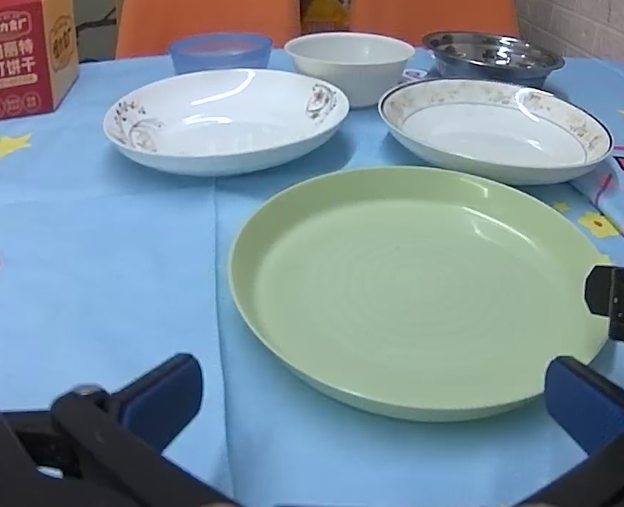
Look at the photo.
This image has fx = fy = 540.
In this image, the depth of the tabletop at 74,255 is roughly 28 cm.
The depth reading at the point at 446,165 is 33 cm.
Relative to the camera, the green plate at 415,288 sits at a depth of 26 cm.
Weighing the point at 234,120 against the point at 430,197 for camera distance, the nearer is the point at 430,197.
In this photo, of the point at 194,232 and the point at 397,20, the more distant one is the point at 397,20.
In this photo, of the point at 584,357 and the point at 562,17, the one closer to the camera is the point at 584,357.
